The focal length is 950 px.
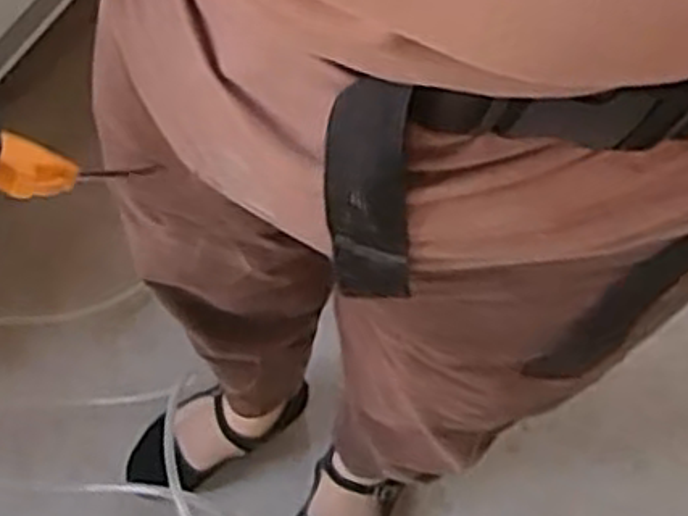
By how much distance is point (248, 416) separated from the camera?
1.18 metres

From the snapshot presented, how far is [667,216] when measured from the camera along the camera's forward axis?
43.1 cm

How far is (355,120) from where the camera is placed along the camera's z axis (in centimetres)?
36.3

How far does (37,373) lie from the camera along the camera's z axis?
49.49 inches

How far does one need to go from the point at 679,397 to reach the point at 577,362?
2.900 ft

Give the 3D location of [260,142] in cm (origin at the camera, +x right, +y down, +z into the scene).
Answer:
(-3.5, -4.7, 39.5)

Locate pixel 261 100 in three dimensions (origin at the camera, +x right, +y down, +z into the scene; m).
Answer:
(-0.033, -0.063, 0.384)

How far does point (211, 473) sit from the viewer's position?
1.18 metres

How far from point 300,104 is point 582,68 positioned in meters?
0.15

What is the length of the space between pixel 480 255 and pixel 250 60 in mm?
129

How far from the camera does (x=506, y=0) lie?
228 mm

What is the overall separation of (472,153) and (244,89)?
9.0 cm

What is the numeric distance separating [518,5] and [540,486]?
1.18 m

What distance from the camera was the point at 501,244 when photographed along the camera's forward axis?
42.3cm

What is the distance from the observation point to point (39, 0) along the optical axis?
4.197 ft

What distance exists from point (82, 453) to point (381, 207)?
0.95 m

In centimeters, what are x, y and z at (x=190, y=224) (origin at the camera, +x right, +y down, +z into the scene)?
(-11.0, -2.3, 68.5)

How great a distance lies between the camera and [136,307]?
132.4 cm
